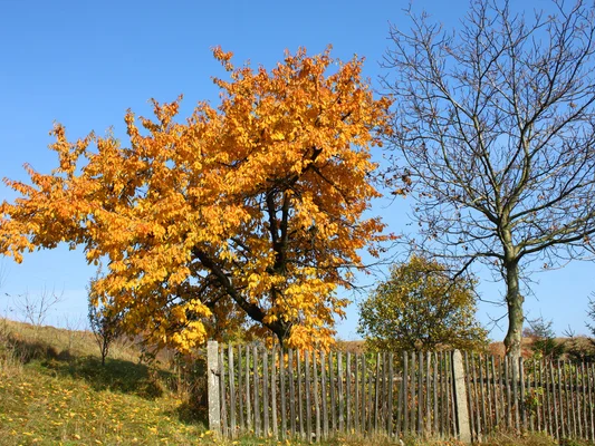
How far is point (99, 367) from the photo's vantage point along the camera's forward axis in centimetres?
1663

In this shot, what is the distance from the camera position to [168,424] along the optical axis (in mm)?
11162

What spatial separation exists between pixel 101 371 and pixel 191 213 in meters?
6.63

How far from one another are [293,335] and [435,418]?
371 cm

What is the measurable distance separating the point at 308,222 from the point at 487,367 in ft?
17.0

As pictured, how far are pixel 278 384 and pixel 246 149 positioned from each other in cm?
610

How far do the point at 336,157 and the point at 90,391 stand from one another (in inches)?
335

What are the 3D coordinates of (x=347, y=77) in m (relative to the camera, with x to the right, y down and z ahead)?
(1.38, -4.01, 14.86)

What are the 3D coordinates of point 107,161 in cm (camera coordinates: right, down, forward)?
(-486, -159, 1381)

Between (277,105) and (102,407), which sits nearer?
(102,407)

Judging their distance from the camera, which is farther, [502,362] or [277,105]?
[277,105]

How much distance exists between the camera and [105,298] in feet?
42.1

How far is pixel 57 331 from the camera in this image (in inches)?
914

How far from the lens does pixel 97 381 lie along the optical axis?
14307mm

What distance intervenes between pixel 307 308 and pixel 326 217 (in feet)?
7.85

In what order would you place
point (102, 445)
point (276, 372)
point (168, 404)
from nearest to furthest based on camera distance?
point (102, 445)
point (276, 372)
point (168, 404)

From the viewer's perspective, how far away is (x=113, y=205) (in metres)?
13.8

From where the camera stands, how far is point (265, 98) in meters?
14.2

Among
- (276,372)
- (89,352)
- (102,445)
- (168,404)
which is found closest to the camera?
(102,445)

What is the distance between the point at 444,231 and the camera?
12.4m

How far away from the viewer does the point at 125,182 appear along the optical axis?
14136 millimetres

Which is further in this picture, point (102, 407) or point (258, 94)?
point (258, 94)

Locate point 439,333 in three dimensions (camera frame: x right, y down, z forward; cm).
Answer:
(444, 348, 1693)
